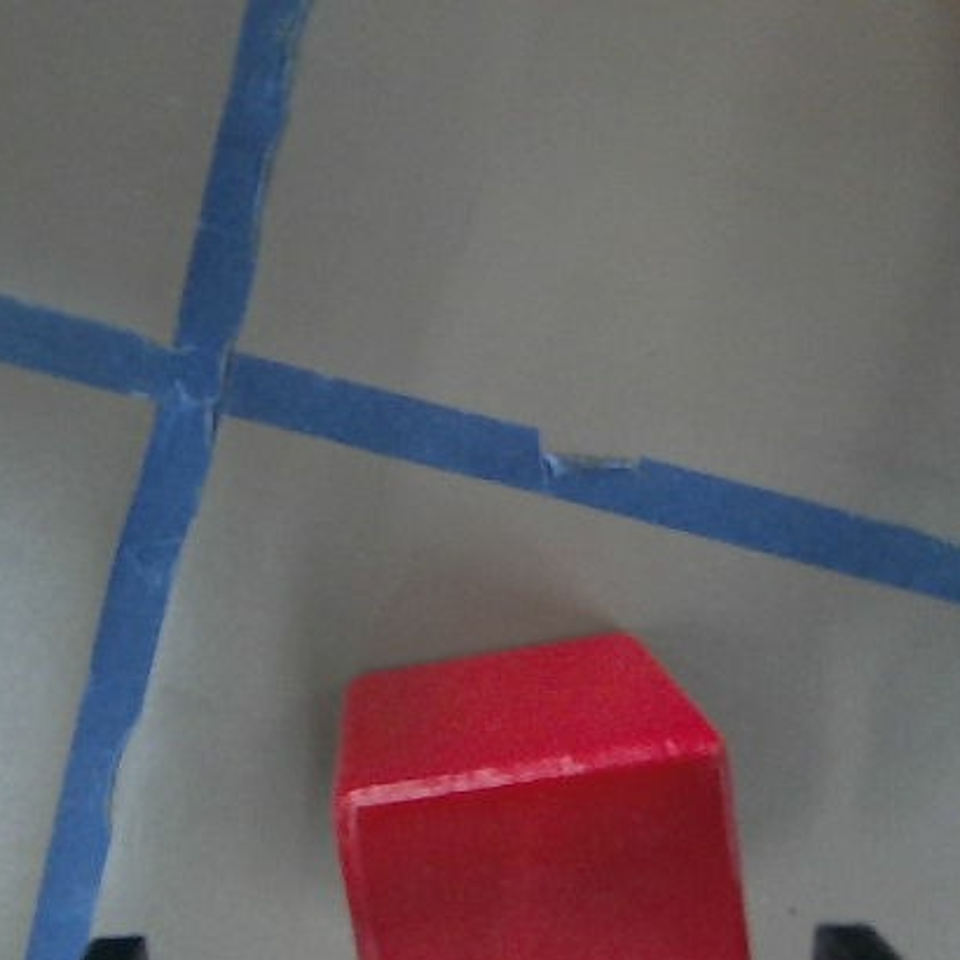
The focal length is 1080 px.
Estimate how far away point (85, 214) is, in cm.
16.3
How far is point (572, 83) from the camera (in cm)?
16.0
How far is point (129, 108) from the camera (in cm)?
16.0
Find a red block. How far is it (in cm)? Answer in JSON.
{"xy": [537, 837], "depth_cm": 13.3}
